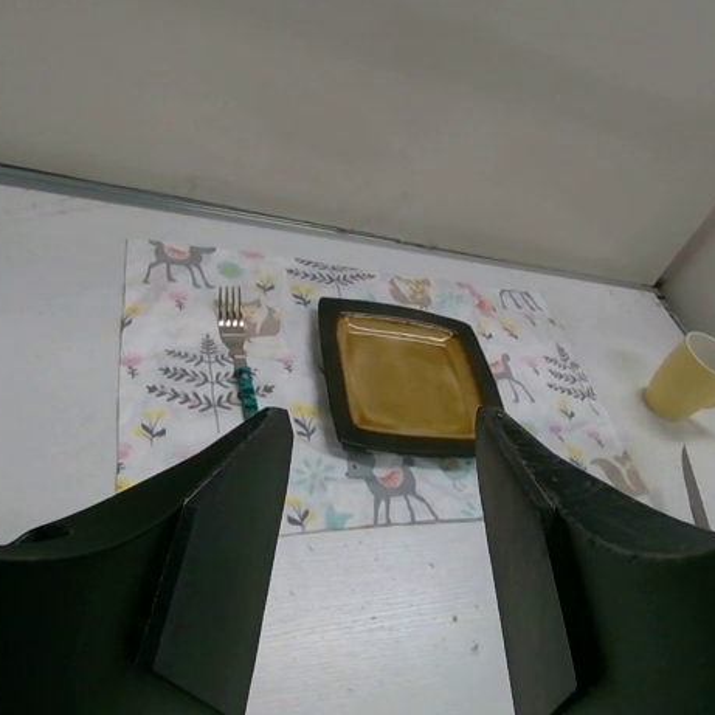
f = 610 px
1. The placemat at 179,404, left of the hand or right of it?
left
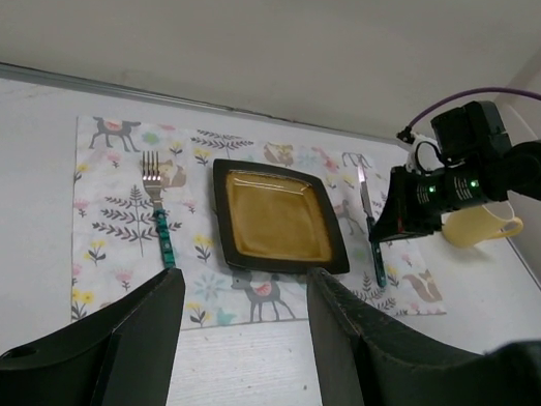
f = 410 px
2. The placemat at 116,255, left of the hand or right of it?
left
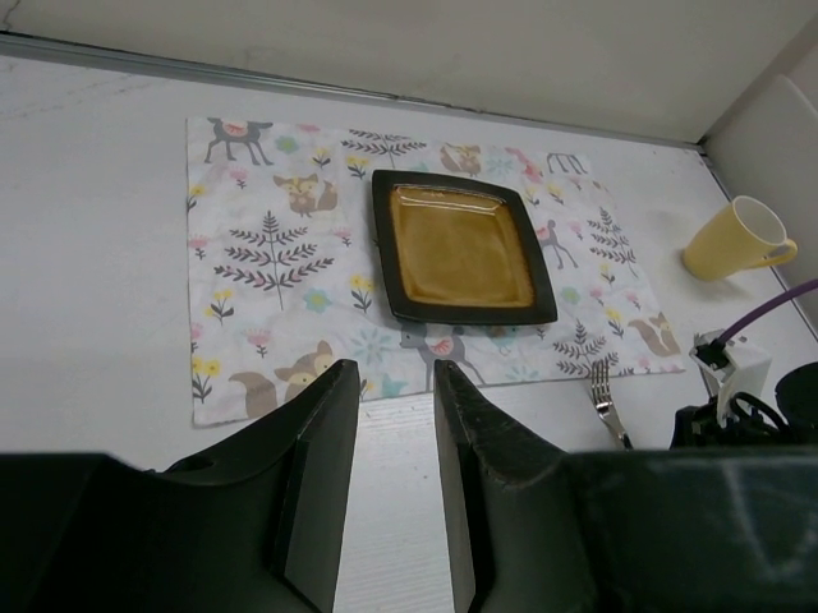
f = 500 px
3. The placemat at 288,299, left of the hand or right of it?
left
